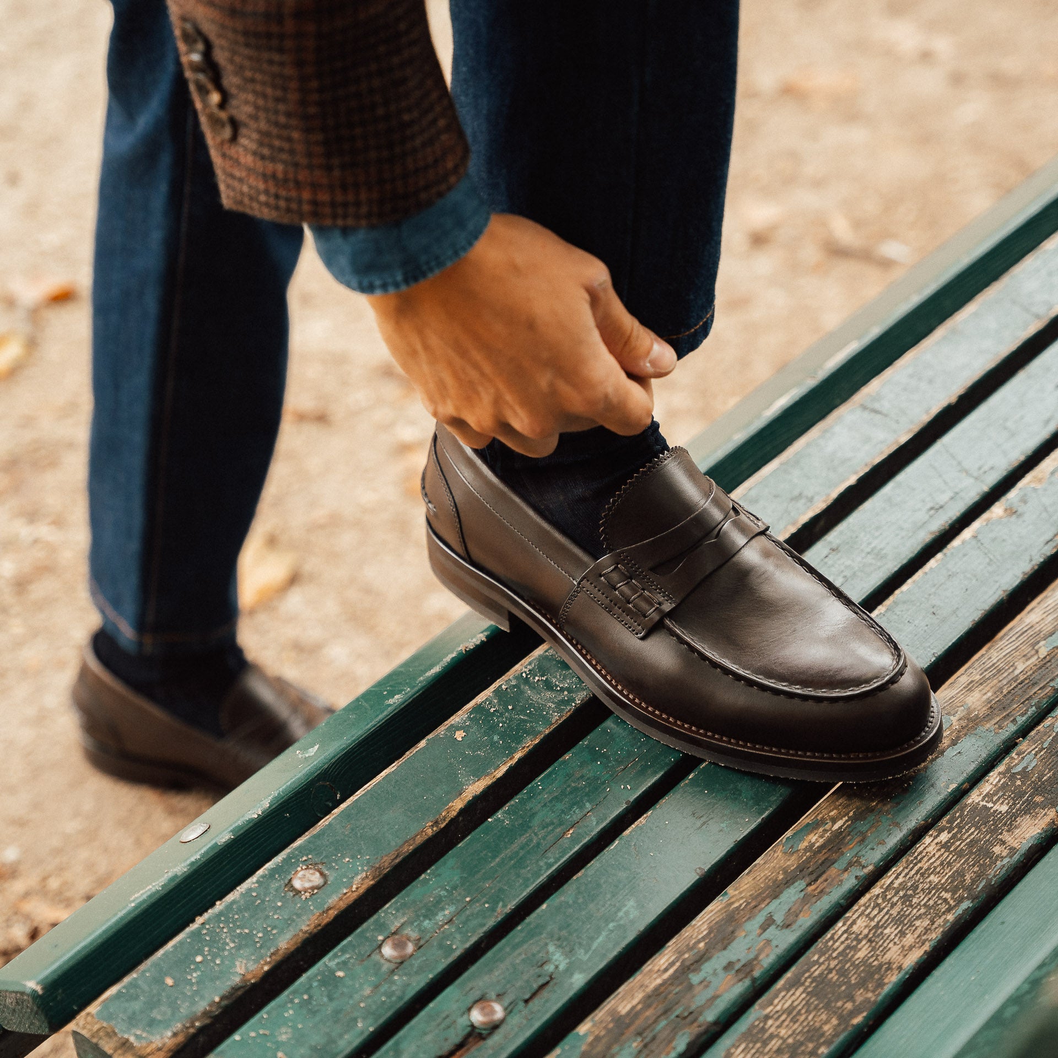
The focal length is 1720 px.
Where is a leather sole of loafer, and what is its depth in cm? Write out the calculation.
Pixel: (663, 732)
Edges: (431, 563), (900, 775)
Size in the image = √((900 − 431)² + (775 − 563)²) = 515 px
Actual size ≈ 26.5 cm
Distance from the camera = focal length × actual size / size in the image = 1720 × 26.5 / 515 = 88.5 cm
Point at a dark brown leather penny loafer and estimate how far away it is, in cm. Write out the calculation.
Pixel: (689, 621)
Edges: (422, 486), (934, 744)
Size in the image = √((934 − 422)² + (744 − 486)²) = 573 px
Actual size ≈ 29.3 cm
Distance from the camera = focal length × actual size / size in the image = 1720 × 29.3 / 573 = 88.0 cm
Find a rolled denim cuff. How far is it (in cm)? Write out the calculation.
Pixel: (405, 243)
Edges: (327, 269), (490, 214)
Size in the image = √((490 − 327)² + (269 − 214)²) = 172 px
Actual size ≈ 7.2 cm
Distance from the camera = focal length × actual size / size in the image = 1720 × 7.2 / 172 = 72.0 cm
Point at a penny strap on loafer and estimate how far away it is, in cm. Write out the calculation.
Pixel: (669, 563)
Edges: (563, 616), (754, 514)
Size in the image = √((754 − 563)² + (616 − 514)²) = 217 px
Actual size ≈ 11.1 cm
Distance from the camera = focal length × actual size / size in the image = 1720 × 11.1 / 217 = 88.0 cm
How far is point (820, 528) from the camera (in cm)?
102.1
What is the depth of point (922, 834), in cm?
84.3
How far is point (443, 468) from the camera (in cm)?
95.6
